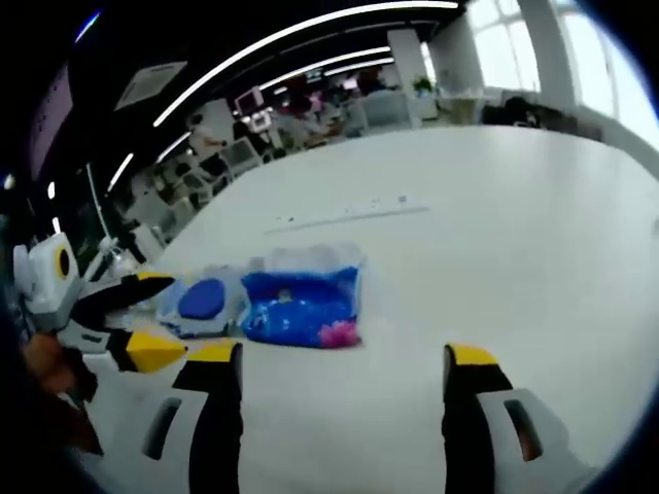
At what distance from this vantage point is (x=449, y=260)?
221mm

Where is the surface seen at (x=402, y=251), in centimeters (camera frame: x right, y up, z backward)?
(7.5, -0.1, -25.5)

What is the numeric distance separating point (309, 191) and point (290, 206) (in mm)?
61

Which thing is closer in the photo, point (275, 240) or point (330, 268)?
point (330, 268)

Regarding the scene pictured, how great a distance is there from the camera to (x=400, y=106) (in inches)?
58.68

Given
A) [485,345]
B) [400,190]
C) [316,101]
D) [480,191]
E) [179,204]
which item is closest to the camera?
[485,345]

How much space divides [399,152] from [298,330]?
519mm

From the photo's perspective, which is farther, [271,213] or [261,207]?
[261,207]

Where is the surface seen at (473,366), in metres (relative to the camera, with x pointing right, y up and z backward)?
(0.059, -0.052, -0.074)

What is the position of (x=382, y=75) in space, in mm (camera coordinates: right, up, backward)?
(1029, 4224, -3930)

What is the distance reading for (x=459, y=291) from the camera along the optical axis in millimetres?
189

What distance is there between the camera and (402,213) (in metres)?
0.314

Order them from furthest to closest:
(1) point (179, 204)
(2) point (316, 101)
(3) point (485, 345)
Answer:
(2) point (316, 101) → (1) point (179, 204) → (3) point (485, 345)

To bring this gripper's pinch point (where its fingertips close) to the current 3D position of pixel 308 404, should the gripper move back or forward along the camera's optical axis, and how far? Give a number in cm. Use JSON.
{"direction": "forward", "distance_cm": 2.0}

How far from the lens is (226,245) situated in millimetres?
405

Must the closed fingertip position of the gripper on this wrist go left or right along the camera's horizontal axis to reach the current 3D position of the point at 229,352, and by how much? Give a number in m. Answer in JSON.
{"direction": "left", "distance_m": 0.063}

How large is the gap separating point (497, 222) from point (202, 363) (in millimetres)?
332

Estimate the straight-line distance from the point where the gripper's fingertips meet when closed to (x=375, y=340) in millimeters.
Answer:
61

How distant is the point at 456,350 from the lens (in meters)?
0.092

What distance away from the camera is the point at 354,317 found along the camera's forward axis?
18.7 centimetres

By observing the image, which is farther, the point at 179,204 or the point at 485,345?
the point at 179,204

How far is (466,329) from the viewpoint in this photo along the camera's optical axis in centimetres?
15.8

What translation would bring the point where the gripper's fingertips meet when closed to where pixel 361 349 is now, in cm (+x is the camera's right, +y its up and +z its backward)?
(0.8, -3.1, -5.0)

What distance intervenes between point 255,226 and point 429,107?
4.408m

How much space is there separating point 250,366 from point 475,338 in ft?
0.702

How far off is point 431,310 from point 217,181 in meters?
2.888

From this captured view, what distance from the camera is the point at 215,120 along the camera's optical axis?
3.683m
